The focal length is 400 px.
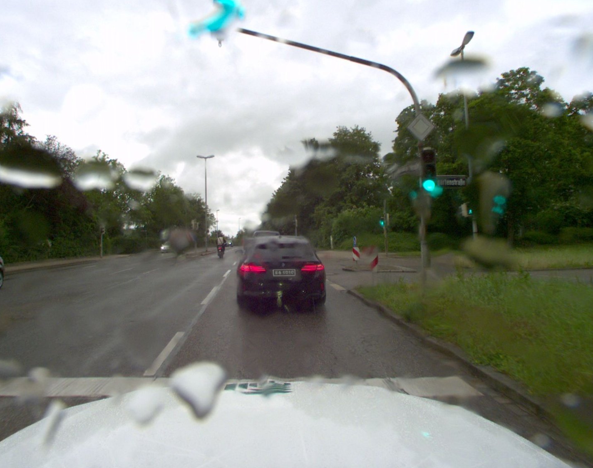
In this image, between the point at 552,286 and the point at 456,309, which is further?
the point at 552,286

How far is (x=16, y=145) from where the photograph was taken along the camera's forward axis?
2380cm

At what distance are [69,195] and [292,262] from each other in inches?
1083

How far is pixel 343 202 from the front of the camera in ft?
154

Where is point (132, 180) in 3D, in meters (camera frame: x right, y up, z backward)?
(-24.47, 7.83, -56.81)

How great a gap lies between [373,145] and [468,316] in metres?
45.6

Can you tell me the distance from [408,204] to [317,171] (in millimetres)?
16959

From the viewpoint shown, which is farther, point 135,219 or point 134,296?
point 135,219

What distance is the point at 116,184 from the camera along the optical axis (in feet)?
195

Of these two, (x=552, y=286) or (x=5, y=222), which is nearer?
(x=552, y=286)

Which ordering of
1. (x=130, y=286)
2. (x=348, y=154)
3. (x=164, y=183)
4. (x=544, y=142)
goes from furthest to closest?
(x=164, y=183)
(x=348, y=154)
(x=544, y=142)
(x=130, y=286)

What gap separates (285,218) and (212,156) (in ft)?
58.3

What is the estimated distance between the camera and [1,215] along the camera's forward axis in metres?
22.7

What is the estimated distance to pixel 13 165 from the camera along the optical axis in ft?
76.1

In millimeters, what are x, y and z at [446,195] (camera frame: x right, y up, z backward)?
(13858, 3577, -40121)

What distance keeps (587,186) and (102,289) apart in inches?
1961

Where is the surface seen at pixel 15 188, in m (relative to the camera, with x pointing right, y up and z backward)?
(-17.25, 2.78, -22.81)

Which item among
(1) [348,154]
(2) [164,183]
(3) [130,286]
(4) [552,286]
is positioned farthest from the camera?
(2) [164,183]

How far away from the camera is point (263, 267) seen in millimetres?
7679

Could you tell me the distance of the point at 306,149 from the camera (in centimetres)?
5716

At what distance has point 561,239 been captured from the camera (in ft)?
136

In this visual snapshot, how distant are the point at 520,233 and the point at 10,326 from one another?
137 ft

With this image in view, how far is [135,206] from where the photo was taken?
6073cm
